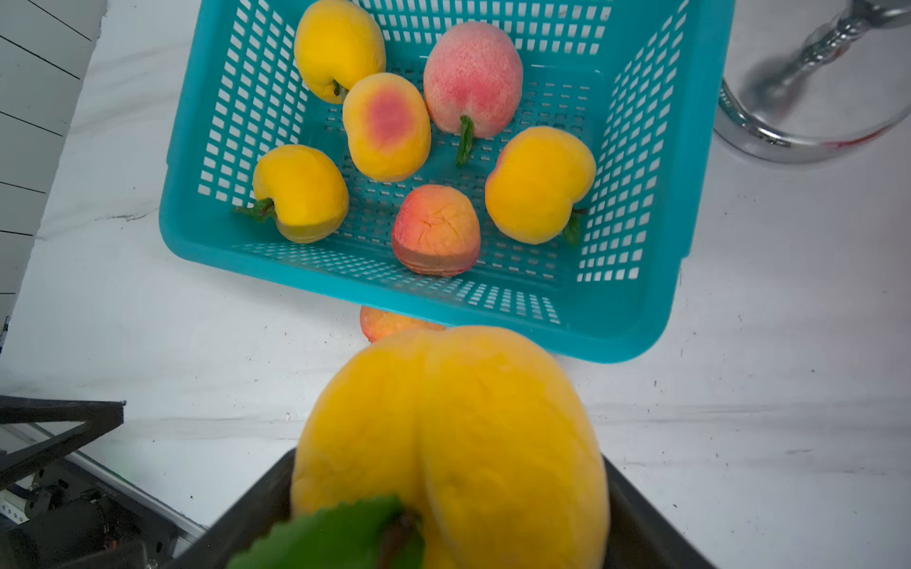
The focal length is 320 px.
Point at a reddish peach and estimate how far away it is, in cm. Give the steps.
Position in the image: (472, 72)
Endpoints: (424, 94), (522, 67)
Apparent size = sqrt((522 - 424)**2 + (94 - 67)**2) = 102 px
Actual size ~ 7.8 cm
Depth = focal length * actual size / apparent size = 320 * 7.8 / 102 = 24.5 cm
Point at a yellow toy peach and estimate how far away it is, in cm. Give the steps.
Position in the image: (542, 176)
Endpoints: (498, 158), (572, 206)
Apparent size = sqrt((572 - 498)**2 + (206 - 158)**2) = 88 px
Actual size ~ 6.3 cm
Depth = focal length * actual size / apparent size = 320 * 6.3 / 88 = 22.9 cm
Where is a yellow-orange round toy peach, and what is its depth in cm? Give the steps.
Position in the image: (384, 111)
Endpoints: (347, 136), (429, 118)
Apparent size = sqrt((429 - 347)**2 + (136 - 118)**2) = 84 px
Actual size ~ 6.7 cm
Depth = focal length * actual size / apparent size = 320 * 6.7 / 84 = 25.5 cm
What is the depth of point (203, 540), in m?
0.064
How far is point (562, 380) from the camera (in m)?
0.077
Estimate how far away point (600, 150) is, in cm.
26.9
